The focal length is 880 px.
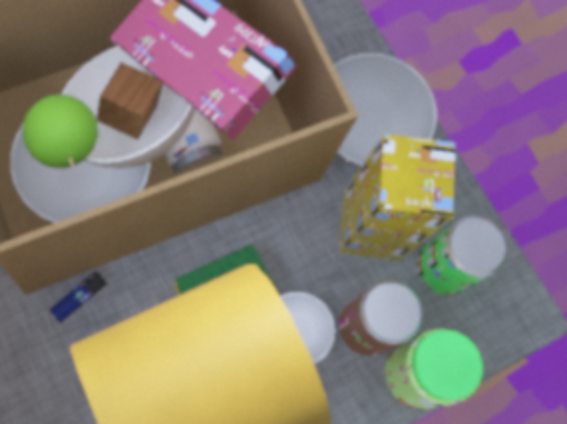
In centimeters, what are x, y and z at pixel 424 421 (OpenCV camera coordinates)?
(30.0, 44.7, 197.8)

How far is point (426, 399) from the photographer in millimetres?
944

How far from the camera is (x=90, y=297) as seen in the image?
1.006 meters

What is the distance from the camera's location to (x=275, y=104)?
110.9 centimetres

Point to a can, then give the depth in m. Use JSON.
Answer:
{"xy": [380, 319], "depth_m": 0.933}

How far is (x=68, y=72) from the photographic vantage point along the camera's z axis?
1.083 metres

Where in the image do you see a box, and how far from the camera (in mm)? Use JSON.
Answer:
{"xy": [398, 198], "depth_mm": 883}

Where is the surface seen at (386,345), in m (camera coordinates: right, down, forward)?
(0.106, 0.137, 0.945)

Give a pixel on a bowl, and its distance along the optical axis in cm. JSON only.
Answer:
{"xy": [384, 102], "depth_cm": 112.8}

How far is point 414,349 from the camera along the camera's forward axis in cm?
94.5

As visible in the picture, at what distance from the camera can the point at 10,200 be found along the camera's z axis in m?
1.031

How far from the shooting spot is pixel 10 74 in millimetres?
1032

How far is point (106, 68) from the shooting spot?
99.7 centimetres
